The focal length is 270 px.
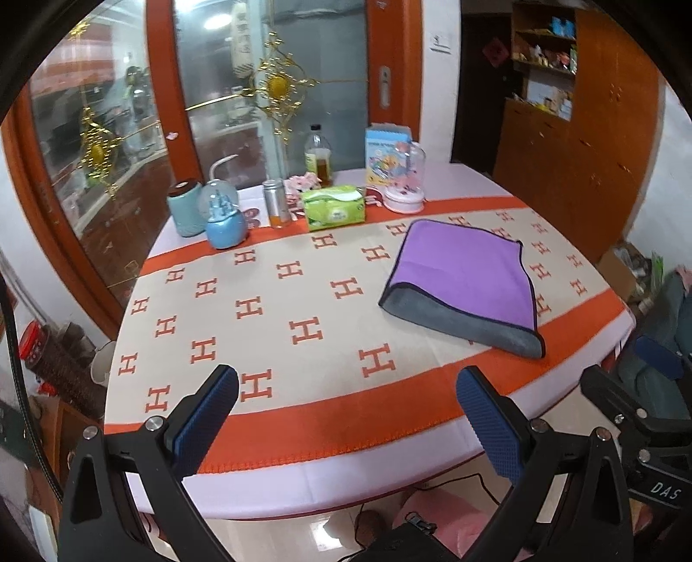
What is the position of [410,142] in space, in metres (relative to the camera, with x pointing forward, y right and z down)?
(0.677, 0.195, -0.440)

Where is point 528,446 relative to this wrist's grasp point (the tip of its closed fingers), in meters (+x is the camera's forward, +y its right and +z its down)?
(-0.072, 0.058, 0.014)

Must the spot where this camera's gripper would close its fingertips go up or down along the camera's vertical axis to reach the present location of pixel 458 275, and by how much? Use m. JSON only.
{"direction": "up", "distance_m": 0.069}

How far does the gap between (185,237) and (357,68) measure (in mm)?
770

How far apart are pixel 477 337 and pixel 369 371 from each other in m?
0.180

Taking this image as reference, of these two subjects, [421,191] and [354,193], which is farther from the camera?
[421,191]

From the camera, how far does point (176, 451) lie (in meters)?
0.059

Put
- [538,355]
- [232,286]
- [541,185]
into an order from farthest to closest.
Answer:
[541,185]
[232,286]
[538,355]

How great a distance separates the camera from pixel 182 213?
57.6cm

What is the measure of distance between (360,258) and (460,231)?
0.261 meters

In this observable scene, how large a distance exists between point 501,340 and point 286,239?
1.578 feet

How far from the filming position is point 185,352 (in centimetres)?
38.6

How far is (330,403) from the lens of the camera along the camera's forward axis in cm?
33.2

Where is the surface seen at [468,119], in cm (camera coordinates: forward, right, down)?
(254.4, 155.0, -215.7)

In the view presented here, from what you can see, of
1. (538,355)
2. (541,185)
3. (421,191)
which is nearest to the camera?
(538,355)

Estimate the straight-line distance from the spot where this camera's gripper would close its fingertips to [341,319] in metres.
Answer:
0.299

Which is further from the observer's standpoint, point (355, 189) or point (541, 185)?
point (541, 185)

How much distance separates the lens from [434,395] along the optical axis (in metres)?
0.331

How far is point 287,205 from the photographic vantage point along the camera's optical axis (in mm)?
610

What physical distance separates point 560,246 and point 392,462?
0.714 metres

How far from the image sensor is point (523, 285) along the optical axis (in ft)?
1.493

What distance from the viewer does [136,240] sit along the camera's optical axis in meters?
0.861

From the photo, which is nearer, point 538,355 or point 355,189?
point 538,355

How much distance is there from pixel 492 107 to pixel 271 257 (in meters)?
3.102

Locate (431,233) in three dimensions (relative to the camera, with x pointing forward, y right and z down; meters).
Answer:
(0.579, 0.201, -0.137)

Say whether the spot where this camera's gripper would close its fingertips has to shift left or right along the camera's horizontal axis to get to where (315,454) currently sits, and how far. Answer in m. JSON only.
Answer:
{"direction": "left", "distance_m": 0.035}

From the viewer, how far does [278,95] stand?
65.7 centimetres
